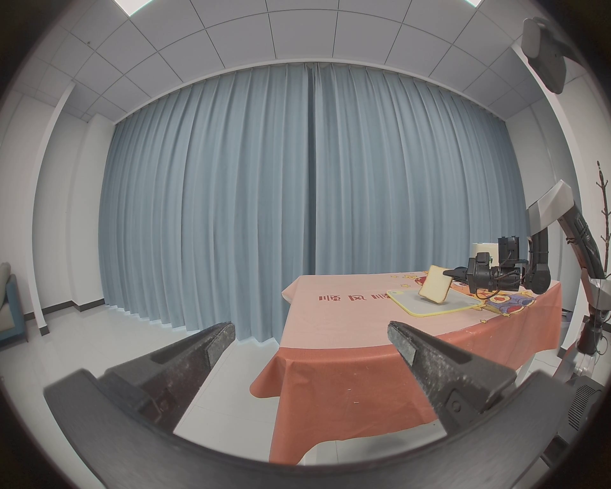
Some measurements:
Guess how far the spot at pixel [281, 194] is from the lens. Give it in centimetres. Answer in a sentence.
The spot at pixel [281, 194] has a depth from the camera of 126.1 cm.

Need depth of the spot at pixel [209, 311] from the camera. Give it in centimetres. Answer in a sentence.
The spot at pixel [209, 311] has a depth from the camera of 132.8 cm.

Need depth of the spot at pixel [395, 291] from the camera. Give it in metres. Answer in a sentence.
The distance between the lens and the spot at pixel [395, 291] is 0.504 m.

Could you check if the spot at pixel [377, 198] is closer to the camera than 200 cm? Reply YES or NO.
YES

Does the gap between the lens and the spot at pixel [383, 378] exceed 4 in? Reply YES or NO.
YES

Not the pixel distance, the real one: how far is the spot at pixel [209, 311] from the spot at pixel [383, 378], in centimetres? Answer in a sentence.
A string stretched from the spot at pixel [209, 311] to the spot at pixel [383, 378] would measure 155.9 cm.

